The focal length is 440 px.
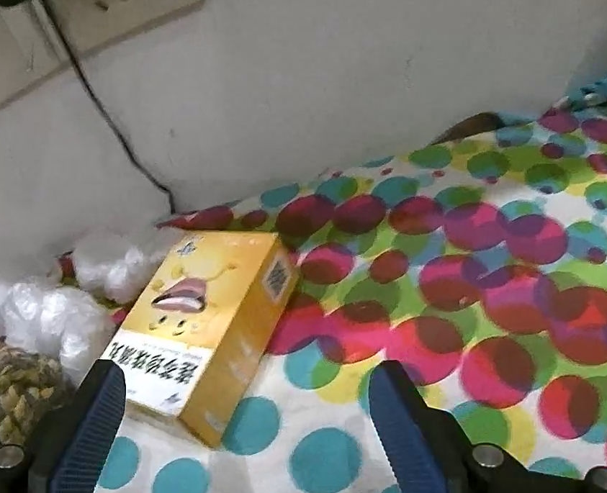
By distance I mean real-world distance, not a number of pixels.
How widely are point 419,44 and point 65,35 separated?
18.5 centimetres

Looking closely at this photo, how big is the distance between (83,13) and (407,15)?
16.4 centimetres

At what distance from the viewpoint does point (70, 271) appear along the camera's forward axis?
262 mm

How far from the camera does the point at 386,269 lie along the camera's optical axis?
0.188m

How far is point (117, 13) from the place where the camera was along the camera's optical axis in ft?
0.597

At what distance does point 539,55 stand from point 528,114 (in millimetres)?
39

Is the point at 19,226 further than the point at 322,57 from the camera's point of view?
Yes

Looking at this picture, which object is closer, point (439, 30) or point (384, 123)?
point (439, 30)

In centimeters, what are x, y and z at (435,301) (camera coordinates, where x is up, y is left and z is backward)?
(-2.1, -5.3, -16.9)

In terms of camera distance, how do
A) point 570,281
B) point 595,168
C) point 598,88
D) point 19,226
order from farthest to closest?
point 19,226 → point 598,88 → point 595,168 → point 570,281

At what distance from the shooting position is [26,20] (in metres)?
0.173

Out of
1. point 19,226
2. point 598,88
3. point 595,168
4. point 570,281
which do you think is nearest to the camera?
point 570,281

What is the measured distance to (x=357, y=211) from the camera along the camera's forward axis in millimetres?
221

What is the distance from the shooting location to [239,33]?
0.666 ft

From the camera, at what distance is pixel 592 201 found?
0.584 ft

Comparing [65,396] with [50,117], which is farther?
[50,117]

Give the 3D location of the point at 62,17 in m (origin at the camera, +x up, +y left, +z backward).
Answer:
(0.117, 0.117, -0.176)

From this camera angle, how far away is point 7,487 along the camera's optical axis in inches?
2.17

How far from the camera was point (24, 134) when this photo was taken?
223mm

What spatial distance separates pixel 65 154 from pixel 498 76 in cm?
26.1

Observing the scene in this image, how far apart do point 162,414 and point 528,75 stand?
0.846ft

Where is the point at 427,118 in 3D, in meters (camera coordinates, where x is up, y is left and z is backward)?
(0.073, -0.073, -0.242)

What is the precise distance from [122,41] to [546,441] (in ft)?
0.825
